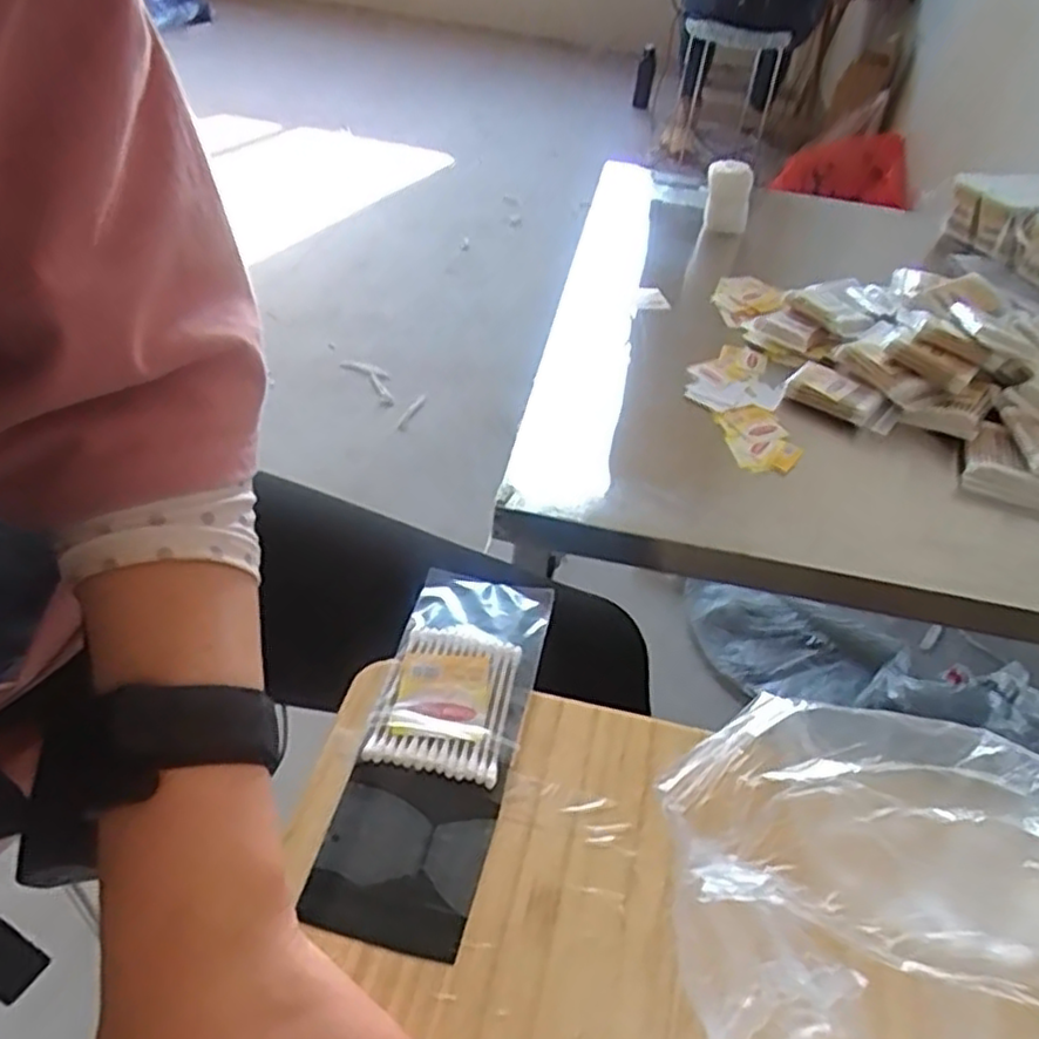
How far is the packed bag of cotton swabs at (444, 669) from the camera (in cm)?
36.4
